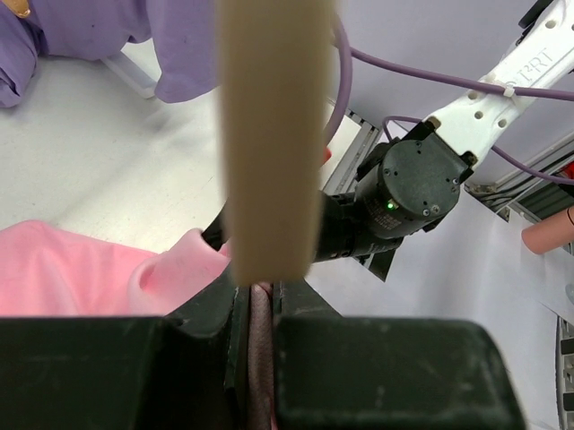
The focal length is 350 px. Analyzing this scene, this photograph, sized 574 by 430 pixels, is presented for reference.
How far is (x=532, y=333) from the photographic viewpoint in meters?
0.662

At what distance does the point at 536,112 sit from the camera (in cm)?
66.7

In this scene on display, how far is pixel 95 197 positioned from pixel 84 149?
0.270 ft

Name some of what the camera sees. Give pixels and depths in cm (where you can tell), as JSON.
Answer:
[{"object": "t-shirt", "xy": [99, 269], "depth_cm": 42.1}, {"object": "hanger bar", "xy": [269, 134]}]

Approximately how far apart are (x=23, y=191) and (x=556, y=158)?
916 millimetres

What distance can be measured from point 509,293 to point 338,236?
59.4 centimetres

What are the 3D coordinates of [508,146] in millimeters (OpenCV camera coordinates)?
(481, -151, 732)

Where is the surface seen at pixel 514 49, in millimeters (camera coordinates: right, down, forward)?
(210, -152, 312)

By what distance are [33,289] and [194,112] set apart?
36.4 cm

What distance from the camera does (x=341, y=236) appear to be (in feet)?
0.940

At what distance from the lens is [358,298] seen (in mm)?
547

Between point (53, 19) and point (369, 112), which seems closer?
point (53, 19)

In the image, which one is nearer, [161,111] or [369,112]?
[161,111]

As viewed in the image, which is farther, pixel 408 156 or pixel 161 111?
pixel 161 111

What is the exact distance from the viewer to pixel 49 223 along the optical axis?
427 mm

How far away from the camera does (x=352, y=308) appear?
0.533 metres

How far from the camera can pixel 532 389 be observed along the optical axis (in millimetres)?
597

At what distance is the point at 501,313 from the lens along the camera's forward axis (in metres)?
0.657
